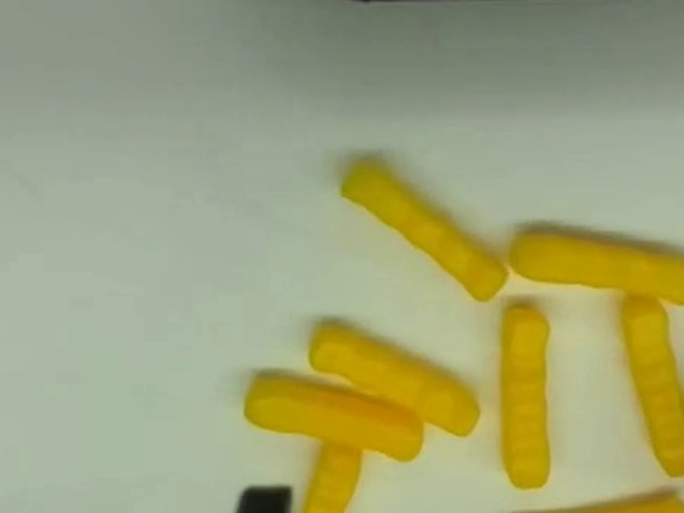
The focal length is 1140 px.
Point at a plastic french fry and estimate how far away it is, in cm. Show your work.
Location: (376, 191)
Edges: (349, 168), (500, 287)
Size in the image = √((500 − 349)² + (287 − 168)²) = 192 px
True size ≈ 5.4 cm
Depth = focal length × true size / size in the image = 1140 × 5.4 / 192 = 32.1 cm
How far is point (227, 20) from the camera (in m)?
0.311
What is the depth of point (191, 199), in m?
0.325
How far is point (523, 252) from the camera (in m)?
0.319
